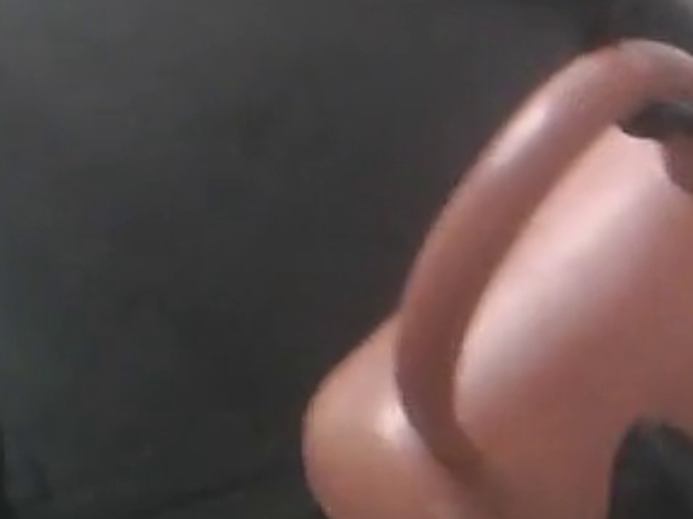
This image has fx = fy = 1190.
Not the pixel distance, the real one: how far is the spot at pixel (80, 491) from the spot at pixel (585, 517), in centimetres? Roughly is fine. About 11 cm apart.
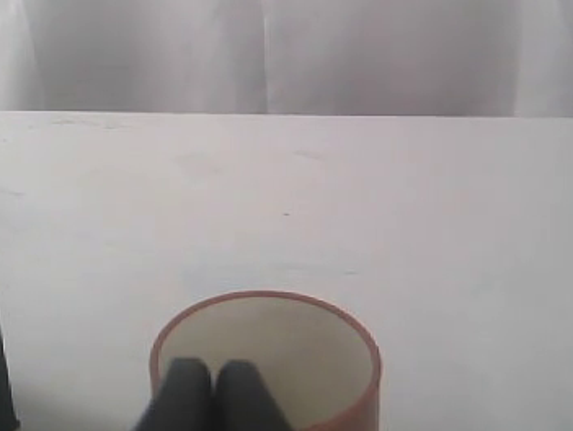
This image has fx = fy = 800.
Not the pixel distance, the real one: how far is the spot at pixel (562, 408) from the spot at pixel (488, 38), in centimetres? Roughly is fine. About 45 cm apart.
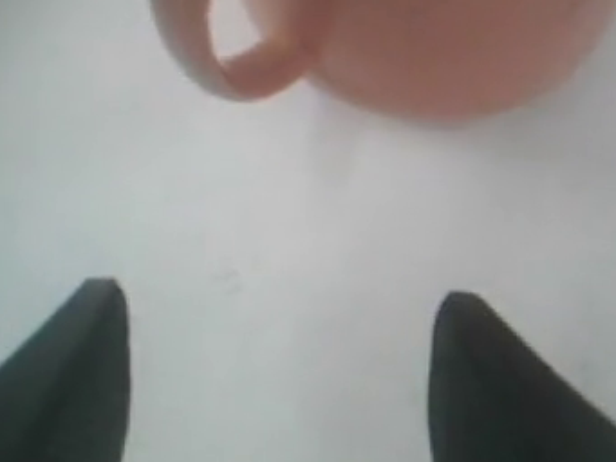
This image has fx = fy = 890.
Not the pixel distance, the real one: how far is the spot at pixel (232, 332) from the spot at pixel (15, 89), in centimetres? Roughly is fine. About 8 cm apart.
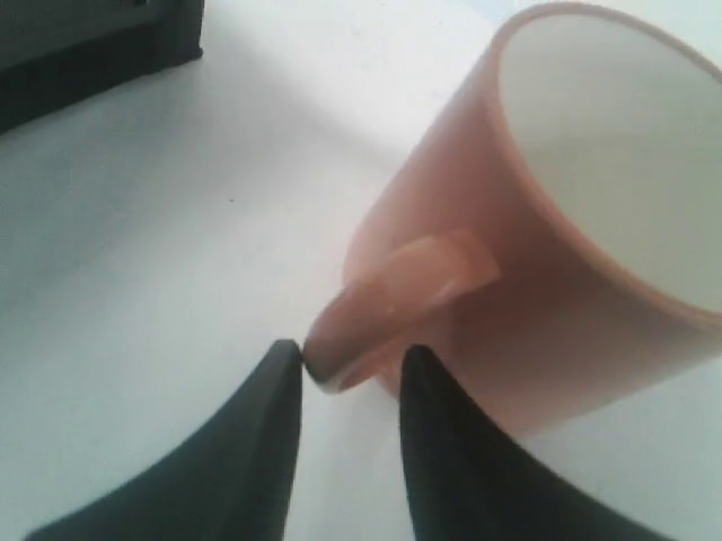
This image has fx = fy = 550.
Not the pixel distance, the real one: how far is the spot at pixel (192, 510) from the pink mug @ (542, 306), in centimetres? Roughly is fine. About 7 cm apart.
